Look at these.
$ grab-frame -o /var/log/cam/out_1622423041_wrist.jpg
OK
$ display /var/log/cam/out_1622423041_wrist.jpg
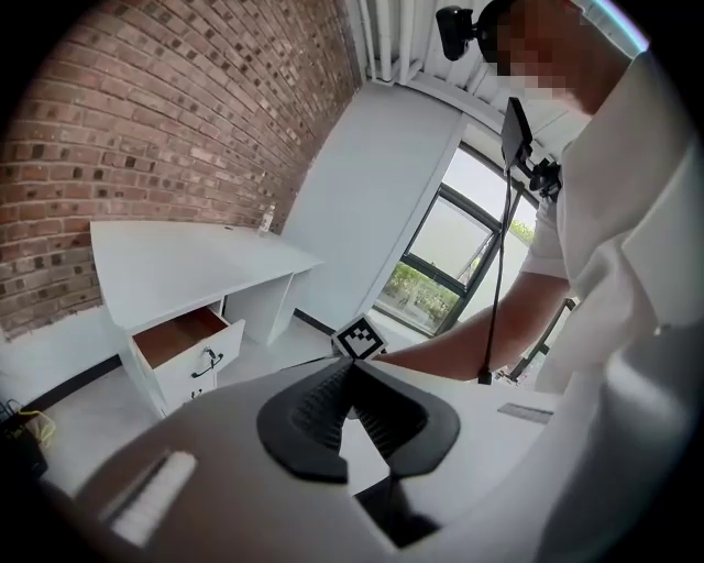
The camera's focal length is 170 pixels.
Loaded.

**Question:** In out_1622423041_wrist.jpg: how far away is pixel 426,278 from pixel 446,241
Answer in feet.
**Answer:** 1.6 ft.

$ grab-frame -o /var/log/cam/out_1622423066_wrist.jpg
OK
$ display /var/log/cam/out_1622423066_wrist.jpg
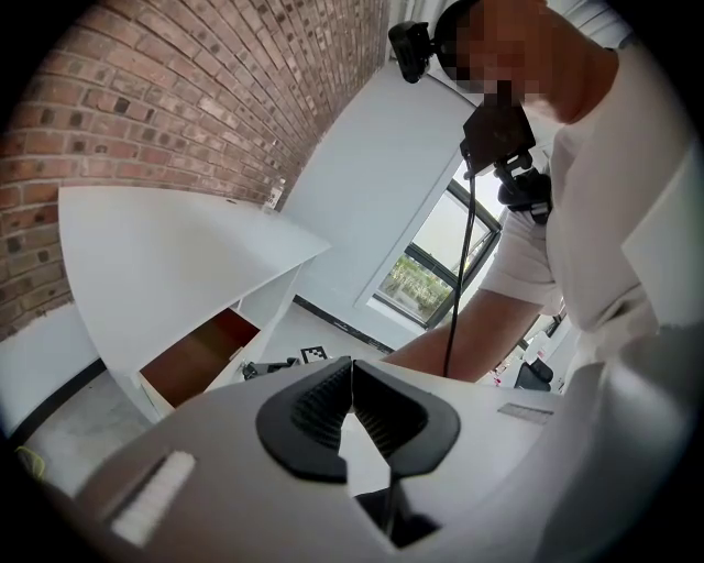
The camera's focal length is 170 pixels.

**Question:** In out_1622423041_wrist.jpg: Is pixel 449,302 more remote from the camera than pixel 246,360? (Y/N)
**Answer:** Y.

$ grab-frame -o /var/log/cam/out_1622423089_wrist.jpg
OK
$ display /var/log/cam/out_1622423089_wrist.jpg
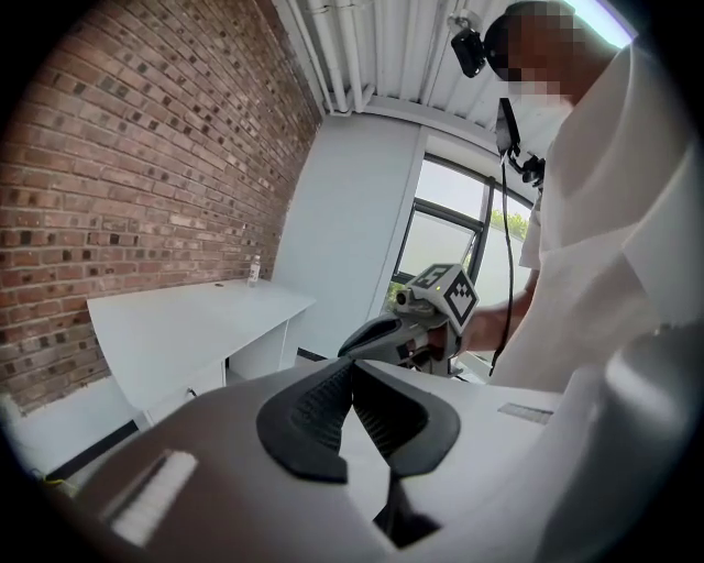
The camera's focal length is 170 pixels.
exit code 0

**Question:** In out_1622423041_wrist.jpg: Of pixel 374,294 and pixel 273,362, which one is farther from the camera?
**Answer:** Pixel 374,294.

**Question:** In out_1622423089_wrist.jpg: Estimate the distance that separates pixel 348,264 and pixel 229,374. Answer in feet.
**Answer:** 4.6 ft.

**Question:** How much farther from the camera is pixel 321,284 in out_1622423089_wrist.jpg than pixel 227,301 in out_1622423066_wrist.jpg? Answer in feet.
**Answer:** 4.5 ft.

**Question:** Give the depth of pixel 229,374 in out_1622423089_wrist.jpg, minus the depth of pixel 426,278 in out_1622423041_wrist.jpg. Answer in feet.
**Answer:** -2.5 ft.

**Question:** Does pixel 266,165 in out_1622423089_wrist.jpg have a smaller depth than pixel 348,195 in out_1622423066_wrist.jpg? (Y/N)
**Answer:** Y.

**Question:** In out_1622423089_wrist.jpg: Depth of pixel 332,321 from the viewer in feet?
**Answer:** 5.3 ft.

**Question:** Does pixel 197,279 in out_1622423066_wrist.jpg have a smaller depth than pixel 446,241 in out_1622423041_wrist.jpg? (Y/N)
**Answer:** Y.

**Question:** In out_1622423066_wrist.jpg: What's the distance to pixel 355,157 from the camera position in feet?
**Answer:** 4.1 ft.

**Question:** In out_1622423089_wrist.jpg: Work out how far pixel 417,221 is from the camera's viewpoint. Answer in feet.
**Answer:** 5.9 ft.

